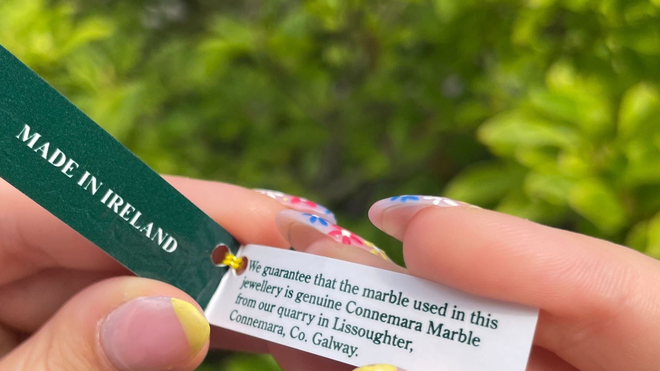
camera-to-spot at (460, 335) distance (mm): 76
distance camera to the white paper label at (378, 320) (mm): 79
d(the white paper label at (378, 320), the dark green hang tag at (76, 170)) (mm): 39
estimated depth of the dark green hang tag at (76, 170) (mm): 81
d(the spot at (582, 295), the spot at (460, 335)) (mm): 16
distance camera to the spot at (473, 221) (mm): 76
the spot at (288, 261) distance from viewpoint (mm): 87
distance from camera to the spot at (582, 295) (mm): 80
